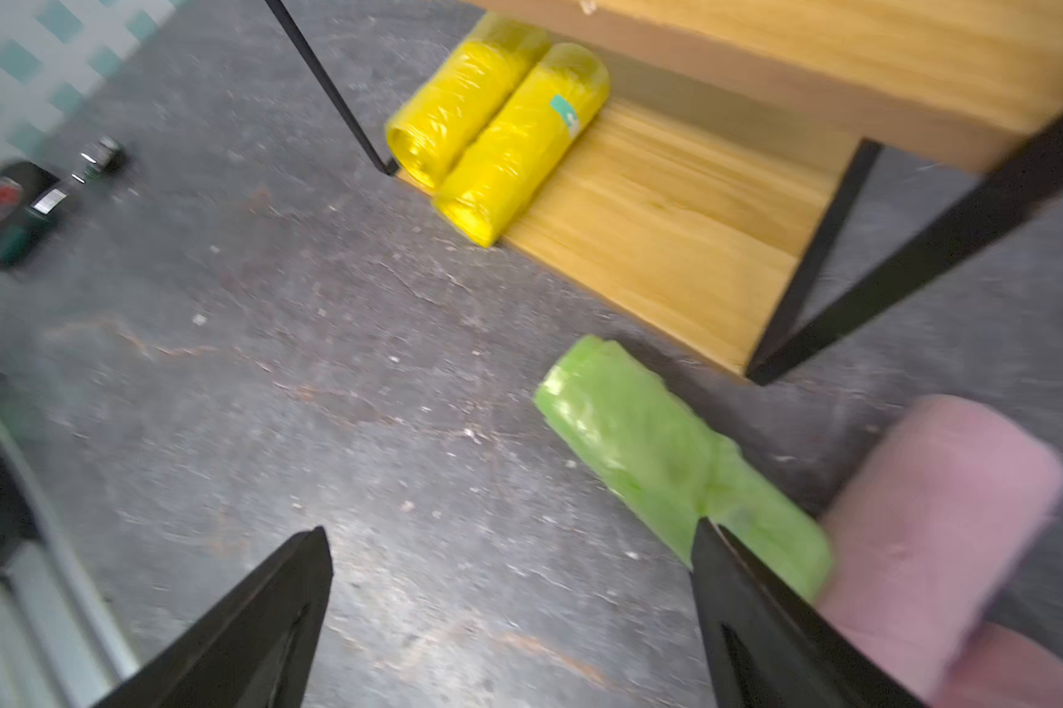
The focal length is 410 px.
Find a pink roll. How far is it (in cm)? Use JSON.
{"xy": [938, 516], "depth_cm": 17.2}
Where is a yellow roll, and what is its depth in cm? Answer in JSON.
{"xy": [450, 108], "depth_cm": 27.0}
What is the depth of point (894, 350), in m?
0.232
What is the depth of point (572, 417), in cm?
20.9
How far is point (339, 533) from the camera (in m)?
0.252
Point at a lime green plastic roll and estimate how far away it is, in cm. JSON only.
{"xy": [678, 472], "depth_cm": 19.0}
